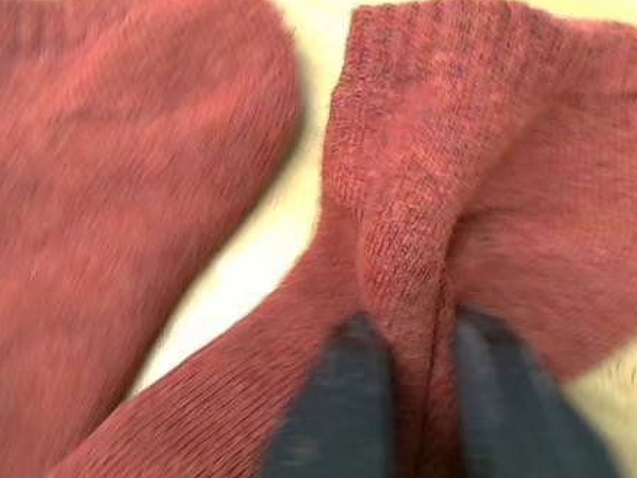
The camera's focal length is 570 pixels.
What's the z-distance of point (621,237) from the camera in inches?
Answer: 4.0 inches
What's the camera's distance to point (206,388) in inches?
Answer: 3.6 inches
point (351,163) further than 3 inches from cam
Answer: yep
